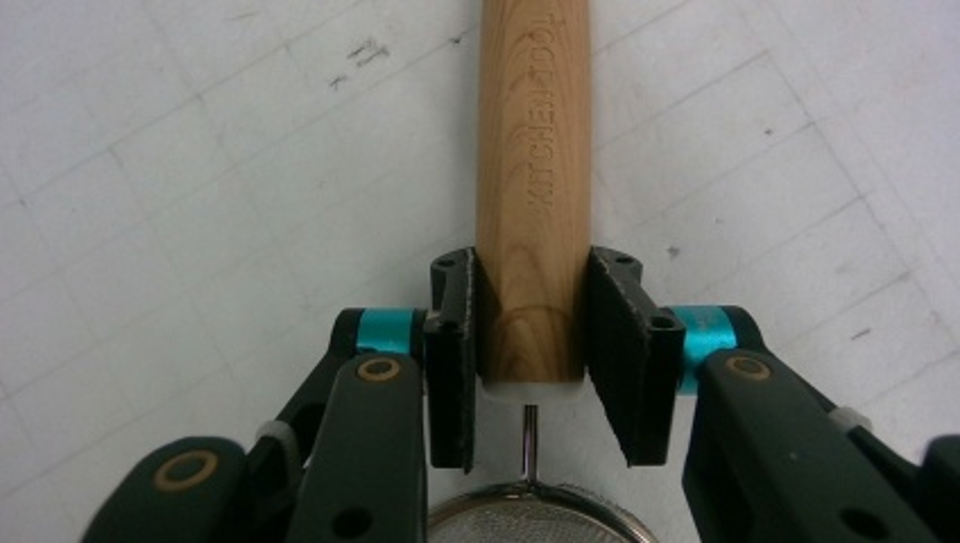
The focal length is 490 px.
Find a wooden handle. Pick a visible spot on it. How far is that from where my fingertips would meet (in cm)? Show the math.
Where the fingertips would meet: at (518, 299), depth: about 11.2 cm
Wooden handle: at (535, 32), depth: about 9.8 cm
Forward = object depth - fingertip depth = 9.8 - 11.2 = -1.4 cm
Right of the fingertips: about 0.2 cm
Down from the fingertips: about -5.4 cm
Distance = sqrt(forward^2 + right^2 + down^2) = sqrt((-1.4)^2 + 0.2^2 + (-5.4)^2) = 5.6 cm
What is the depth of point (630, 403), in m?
0.069
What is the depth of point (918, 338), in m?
0.107
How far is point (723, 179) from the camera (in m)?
0.110
